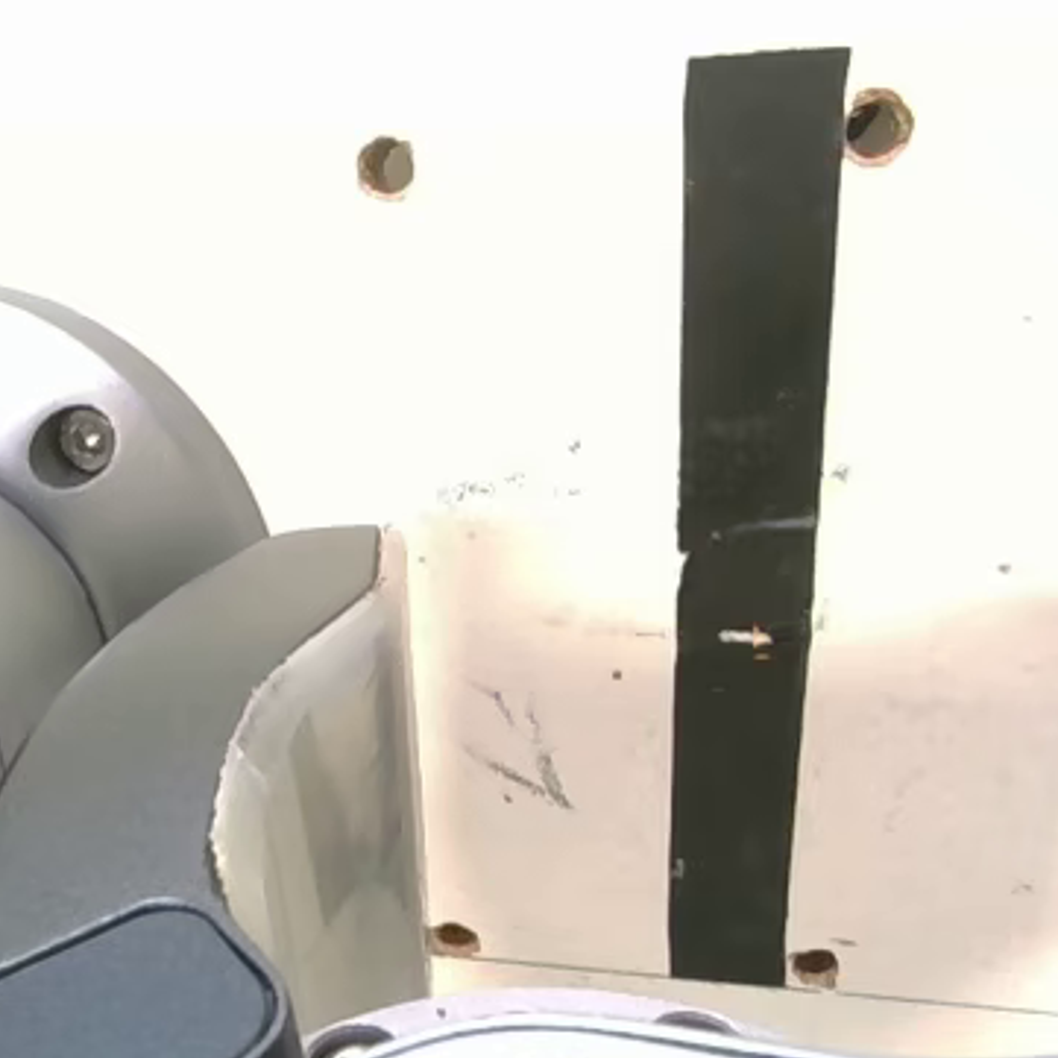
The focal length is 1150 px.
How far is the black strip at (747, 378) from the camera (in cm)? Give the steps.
Physical size ~ 14.9 cm
Opposite edges: (709, 980), (768, 52)
Size in the image = sqrt((768 - 709)**2 + (980 - 52)**2) = 930 px
Depth = focal length * physical size / size in the image = 1150 * 14.9 / 930 = 18.4 cm
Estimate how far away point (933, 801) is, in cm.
18.2
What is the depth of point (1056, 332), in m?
0.150
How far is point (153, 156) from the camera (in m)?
0.166
